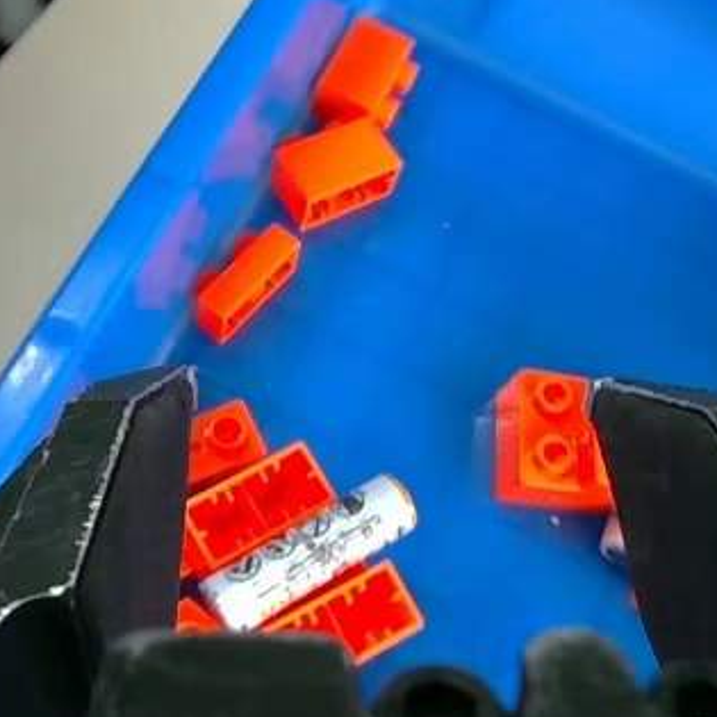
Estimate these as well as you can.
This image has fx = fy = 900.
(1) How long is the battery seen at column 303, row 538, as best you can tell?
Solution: 4.7 centimetres
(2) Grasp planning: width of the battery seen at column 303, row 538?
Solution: 1.3 centimetres
